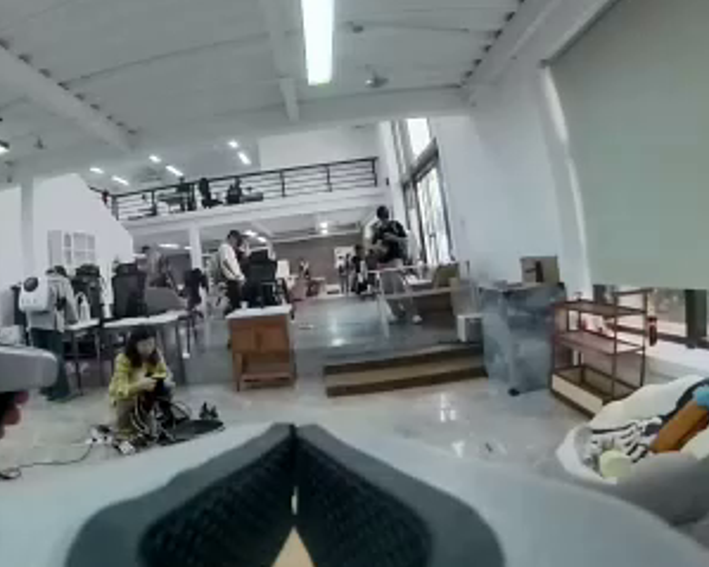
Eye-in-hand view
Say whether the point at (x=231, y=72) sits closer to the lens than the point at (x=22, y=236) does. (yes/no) Yes.
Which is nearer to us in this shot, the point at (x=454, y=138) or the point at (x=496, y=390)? The point at (x=496, y=390).
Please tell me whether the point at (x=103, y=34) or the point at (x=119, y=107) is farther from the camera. The point at (x=119, y=107).
